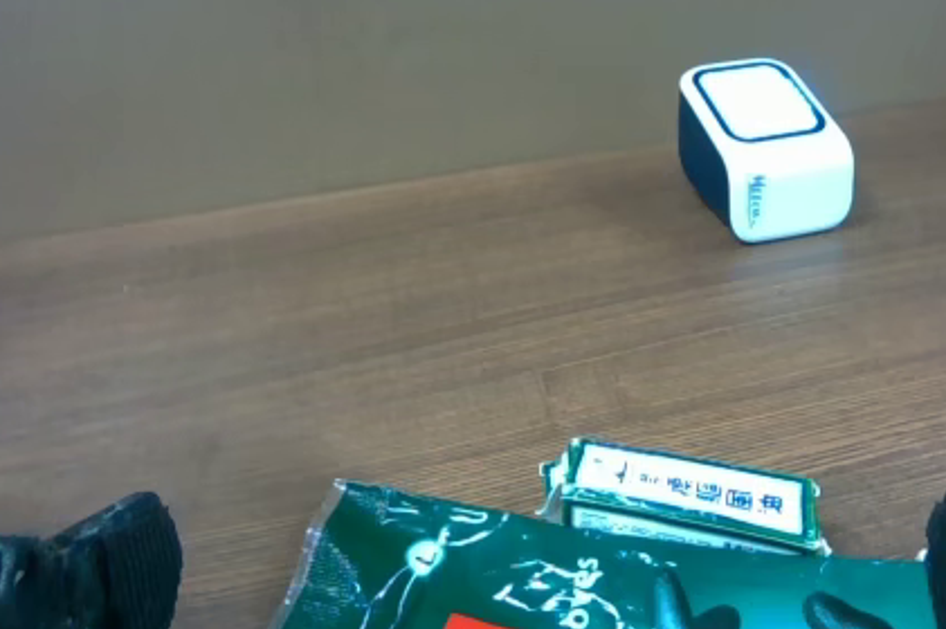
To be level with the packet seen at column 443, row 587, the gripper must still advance 5 in.
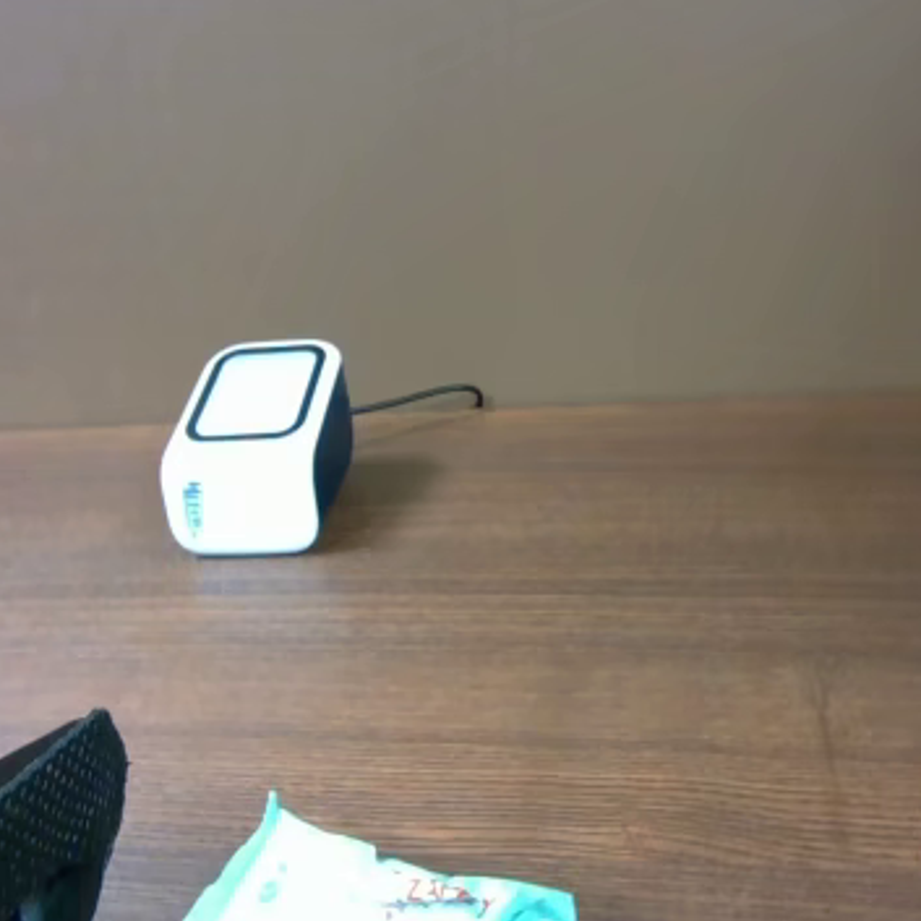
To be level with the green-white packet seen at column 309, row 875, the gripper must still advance 4 in.
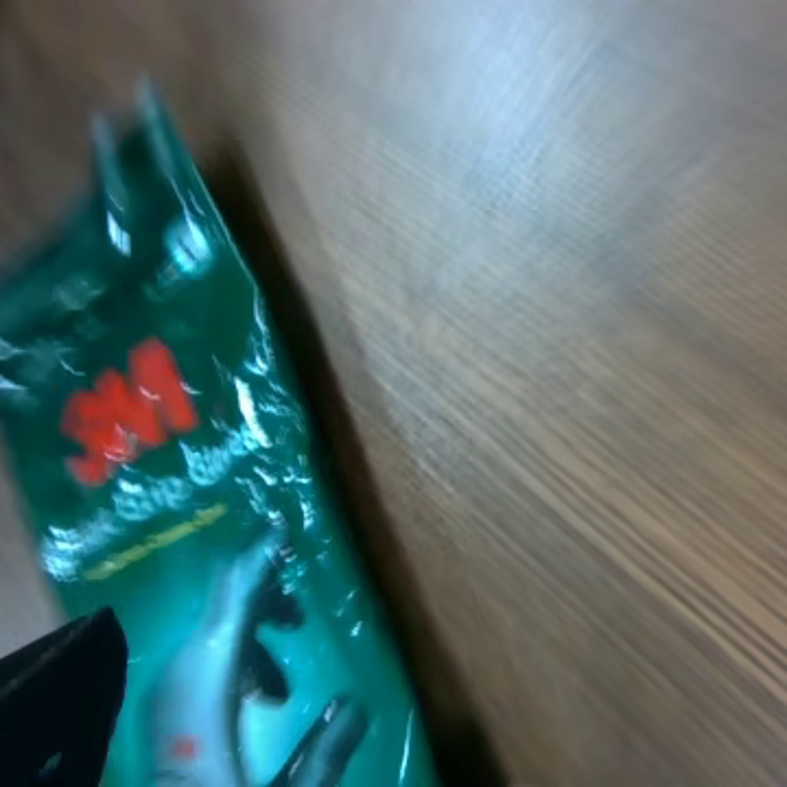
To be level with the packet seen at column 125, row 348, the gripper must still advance 5 in.
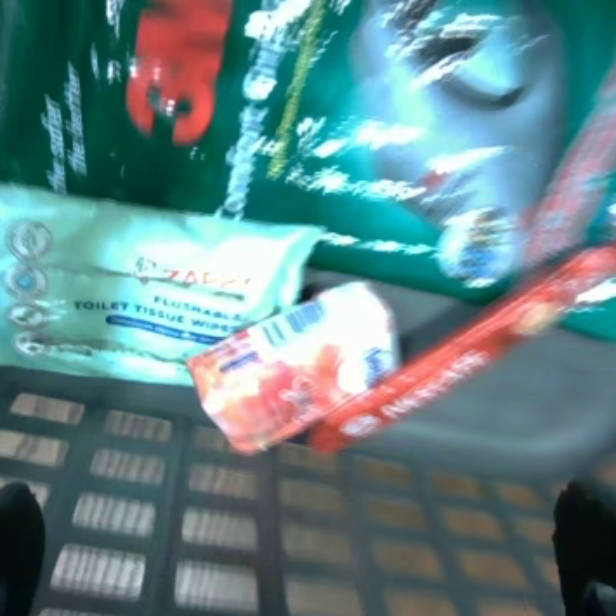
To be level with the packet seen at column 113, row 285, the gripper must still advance 5 in.
